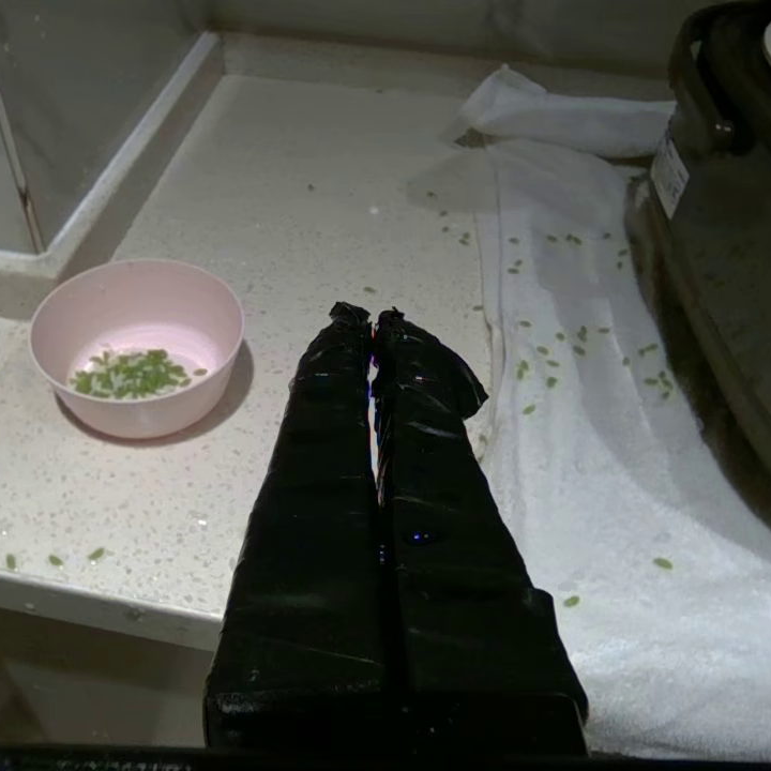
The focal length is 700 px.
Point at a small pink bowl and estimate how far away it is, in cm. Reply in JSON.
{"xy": [141, 303], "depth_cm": 44.2}
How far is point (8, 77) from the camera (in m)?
0.371
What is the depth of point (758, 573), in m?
0.346
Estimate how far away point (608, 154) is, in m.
0.622
